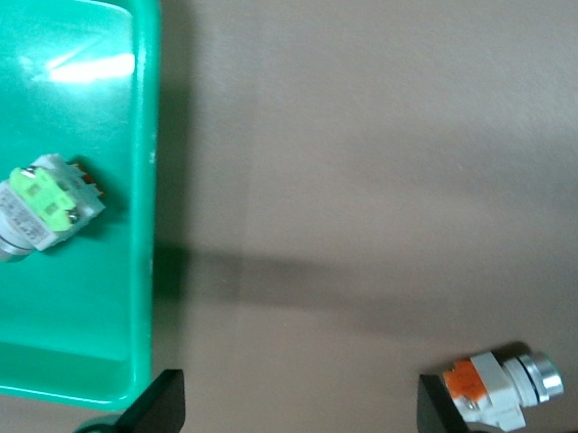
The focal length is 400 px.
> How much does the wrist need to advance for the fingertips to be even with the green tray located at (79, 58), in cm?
approximately 5.4 cm
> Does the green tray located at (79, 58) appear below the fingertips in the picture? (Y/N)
N
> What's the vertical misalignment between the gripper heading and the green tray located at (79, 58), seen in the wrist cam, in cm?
up by 15.6 cm
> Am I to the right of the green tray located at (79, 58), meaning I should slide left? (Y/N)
Y
